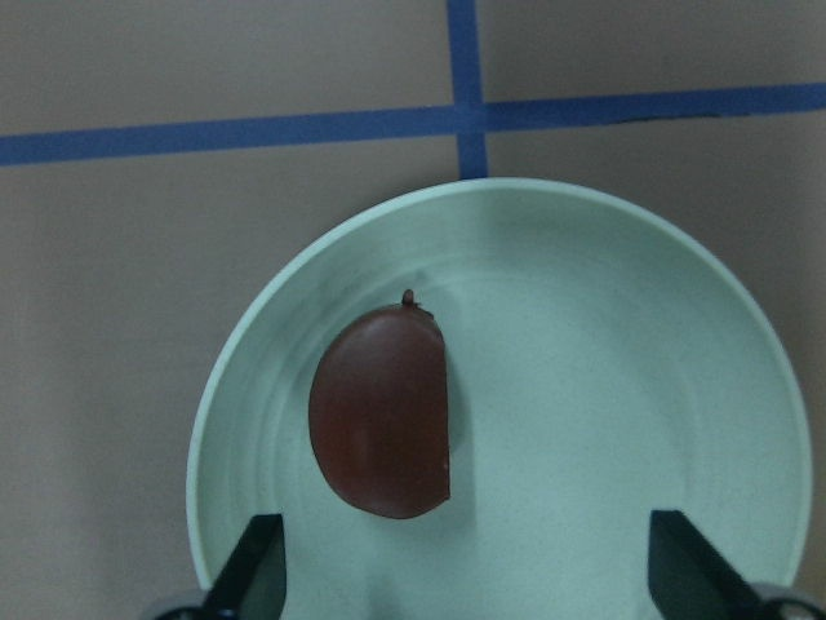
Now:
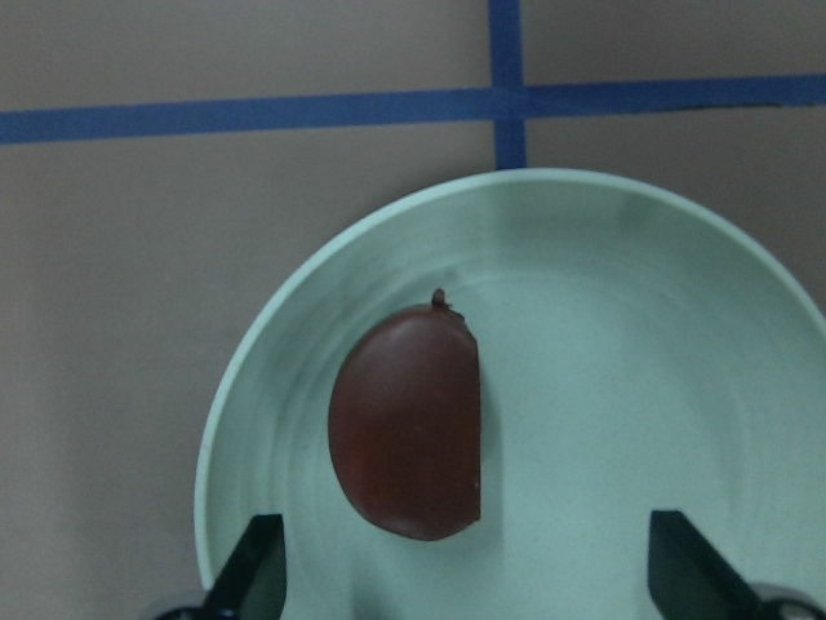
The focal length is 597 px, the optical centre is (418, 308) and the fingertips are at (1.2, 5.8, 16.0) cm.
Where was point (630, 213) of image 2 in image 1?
[583, 217]
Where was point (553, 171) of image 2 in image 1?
[511, 180]
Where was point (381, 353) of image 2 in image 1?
[356, 349]
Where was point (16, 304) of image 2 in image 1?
[14, 313]
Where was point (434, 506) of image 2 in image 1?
[407, 488]
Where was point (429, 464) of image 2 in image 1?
[400, 448]
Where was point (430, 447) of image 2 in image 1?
[402, 432]
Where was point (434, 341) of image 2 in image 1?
[404, 337]
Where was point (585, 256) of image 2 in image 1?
[544, 257]
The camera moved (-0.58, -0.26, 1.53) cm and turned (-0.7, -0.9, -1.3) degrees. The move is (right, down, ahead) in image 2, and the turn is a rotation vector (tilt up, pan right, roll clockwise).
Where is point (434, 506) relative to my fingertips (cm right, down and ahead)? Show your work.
Same point in image 1: (407, 488)
Lens distortion: small
Without the rotation = (407, 488) rotated by (0.7, 0.9, 1.3) degrees = (412, 480)
Shift in y = 480 - 506 = -26 px
Pixels from centre = 480 - 308 = 172 px
Depth = (focal length · move down - pixels from centre · move ahead) / shift = (597 · (-0.26) - 172 · 1.53) / (-26) = (-155.22 - 263.16) / (-26) = -418.38 / (-26) = 16.1 cm
Right of the camera = (x - centre x) · depth / focal length = (434 - 418) · 16.1 / 597 = 0.4 cm
Down from the camera = (y - centre y) · depth / focal length = (506 - 308) · 16.1 / 597 = 5.3 cm
From the fingertips = (right, down, depth) - fingertips = (0.4, 5.3, 16.1) - (1.2, 5.8, 16.0) = (-0.8, -0.5, 0.1) cm
Between the fingers? yes
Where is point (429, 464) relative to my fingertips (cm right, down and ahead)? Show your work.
Same point in image 1: (400, 448)
Lens distortion: small
Without the rotation = (400, 448) rotated by (0.7, 0.9, 1.3) degrees = (406, 440)
Shift in y = 440 - 464 = -24 px
Pixels from centre = 440 - 308 = 132 px
Depth = (focal length · move down - pixels from centre · move ahead) / shift = (597 · (-0.26) - 132 · 1.53) / (-24) = (-155.22 - 201.96) / (-24) = -357.18 / (-24) = 14.9 cm
Right of the camera = (x - centre x) · depth / focal length = (429 - 418) · 14.9 / 597 = 0.3 cm
Down from the camera = (y - centre y) · depth / focal length = (464 - 308) · 14.9 / 597 = 3.9 cm
From the fingertips = (right, down, depth) - fingertips = (0.3, 3.9, 14.9) - (1.2, 5.8, 16.0) = (-0.9, -1.9, -1.1) cm
Between the fingers? no
